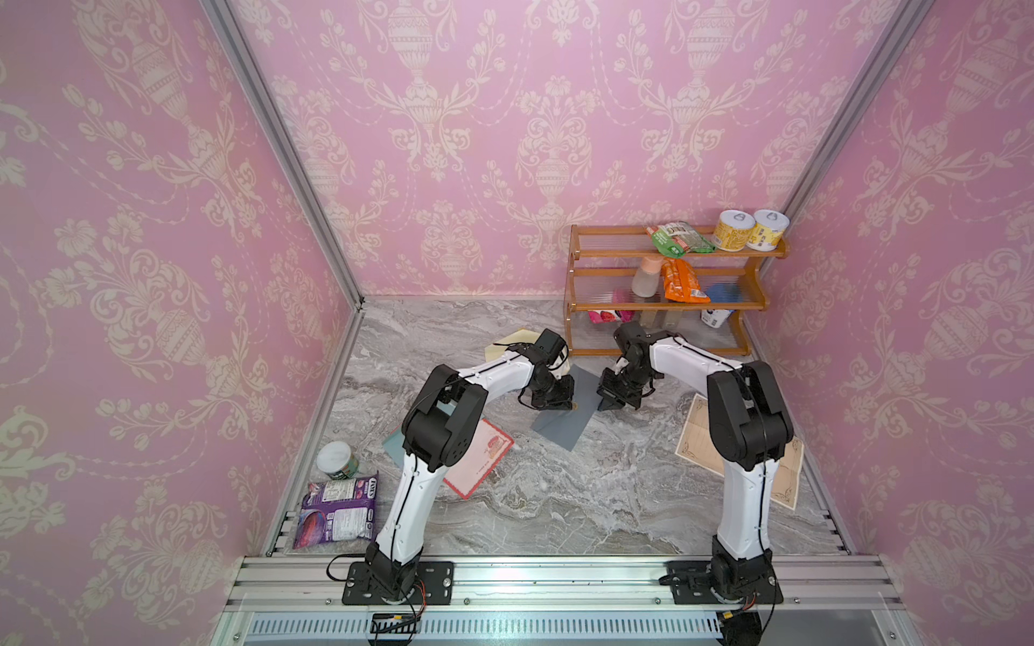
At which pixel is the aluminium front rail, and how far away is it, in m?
(870, 610), 0.727 m
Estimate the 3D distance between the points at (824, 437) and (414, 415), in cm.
91.8
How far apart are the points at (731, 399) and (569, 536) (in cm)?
45.3
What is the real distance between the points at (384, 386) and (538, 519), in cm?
50.8
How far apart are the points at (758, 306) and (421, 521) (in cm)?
90.8
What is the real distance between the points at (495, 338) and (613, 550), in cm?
59.4
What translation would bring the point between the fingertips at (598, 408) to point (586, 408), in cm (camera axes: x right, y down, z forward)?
-2.8, 0.3, 1.5
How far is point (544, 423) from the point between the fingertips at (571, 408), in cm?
7.8
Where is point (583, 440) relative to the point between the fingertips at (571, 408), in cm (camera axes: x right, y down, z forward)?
2.3, 6.6, -4.6
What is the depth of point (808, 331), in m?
0.976
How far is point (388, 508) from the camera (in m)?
0.847
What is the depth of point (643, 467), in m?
0.898
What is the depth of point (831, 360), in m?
0.907
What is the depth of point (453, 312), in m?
1.195
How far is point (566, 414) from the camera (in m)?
0.975
